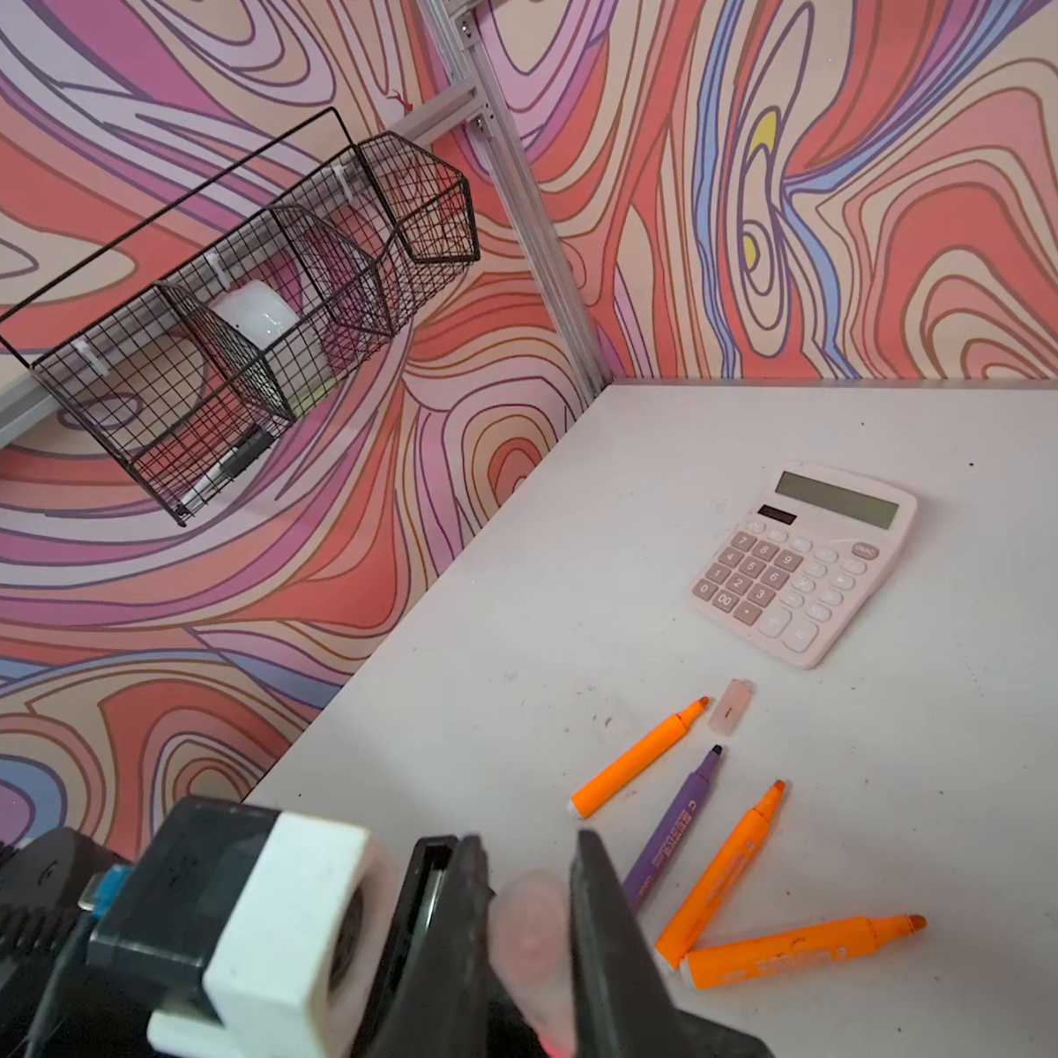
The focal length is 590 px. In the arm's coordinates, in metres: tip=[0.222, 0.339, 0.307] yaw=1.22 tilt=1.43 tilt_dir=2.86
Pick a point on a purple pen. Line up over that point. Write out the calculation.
Purple pen: at (693, 795)
Where the gripper would land: below the image
Error right in the image ≈ -0.011 m
Error up in the image ≈ 0.165 m
Image right, in the arm's axes = (cos(yaw), sin(yaw)) = (cos(1.22), sin(1.22)) = (0.344, 0.939)
Image up, in the arm's axes = (-sin(yaw), cos(yaw)) = (-0.939, 0.344)
Move = error right · image right + error up · image up = -0.011 · (0.344, 0.939) + 0.165 · (-0.939, 0.344) = (-0.159, 0.046) m
Goal = tip + move = (0.222, 0.339) + (-0.159, 0.046) = (0.063, 0.385) m
Distance to move = √((-0.159)² + 0.046²) = 0.166 m
Lined up to begin with (within 0.02 m)? 0.166 ≥ 0.02, so no
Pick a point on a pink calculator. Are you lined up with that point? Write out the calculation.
Pink calculator: at (805, 560)
Where the gripper would land: below the image
Error right in the image ≈ 0.117 m
Error up in the image ≈ 0.303 m
Image right, in the arm's axes = (cos(yaw), sin(yaw)) = (cos(1.22), sin(1.22)) = (0.344, 0.939)
Image up, in the arm's axes = (-sin(yaw), cos(yaw)) = (-0.939, 0.344)
Move = error right · image right + error up · image up = 0.117 · (0.344, 0.939) + 0.303 · (-0.939, 0.344) = (-0.244, 0.214) m
Goal = tip + move = (0.222, 0.339) + (-0.244, 0.214) = (-0.022, 0.553) m
Distance to move = √((-0.244)² + 0.214²) = 0.325 m
Lined up (within 0.02 m)? 0.325 ≥ 0.02, so no
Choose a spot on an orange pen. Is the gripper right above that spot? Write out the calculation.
Orange pen: at (675, 725)
Where the gripper would land: below the image
Error right in the image ≈ -0.011 m
Error up in the image ≈ 0.215 m
Image right, in the arm's axes = (cos(yaw), sin(yaw)) = (cos(1.22), sin(1.22)) = (0.344, 0.939)
Image up, in the arm's axes = (-sin(yaw), cos(yaw)) = (-0.939, 0.344)
Move = error right · image right + error up · image up = -0.011 · (0.344, 0.939) + 0.215 · (-0.939, 0.344) = (-0.206, 0.064) m
Goal = tip + move = (0.222, 0.339) + (-0.206, 0.064) = (0.016, 0.403) m
Distance to move = √((-0.206)² + 0.064²) = 0.216 m
Lined up (within 0.02 m)? 0.216 ≥ 0.02, so no
